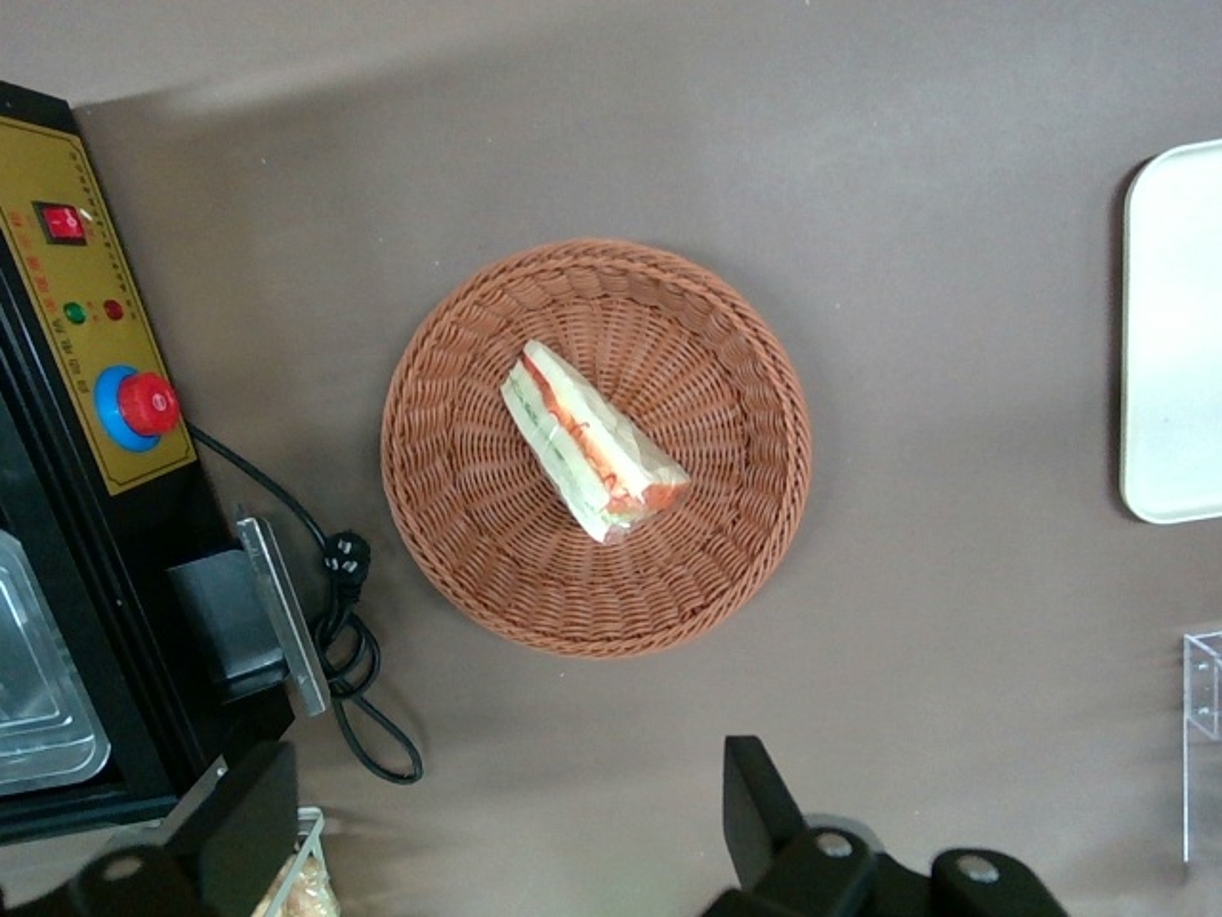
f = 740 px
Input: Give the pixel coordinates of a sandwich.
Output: (x=589, y=444)
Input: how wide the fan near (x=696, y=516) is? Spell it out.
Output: no fan in view
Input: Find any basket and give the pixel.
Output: (x=455, y=535)
